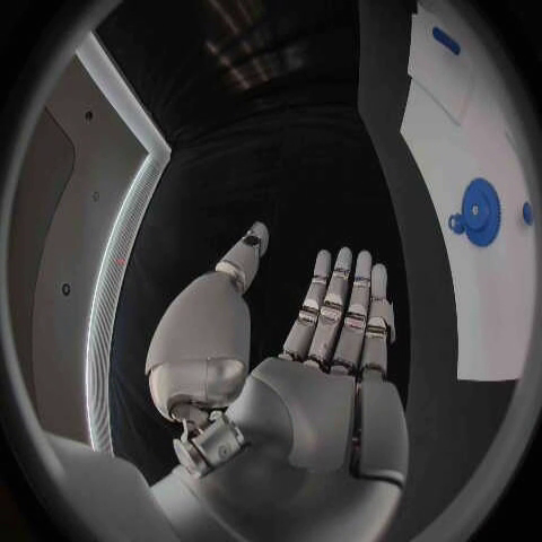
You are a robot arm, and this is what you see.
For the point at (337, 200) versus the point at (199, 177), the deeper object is the point at (199, 177).
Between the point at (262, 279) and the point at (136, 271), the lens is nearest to the point at (262, 279).
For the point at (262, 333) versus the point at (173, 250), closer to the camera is the point at (262, 333).
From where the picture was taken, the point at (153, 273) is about 0.820 meters away.
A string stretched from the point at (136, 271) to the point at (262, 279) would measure 1.028 meters.
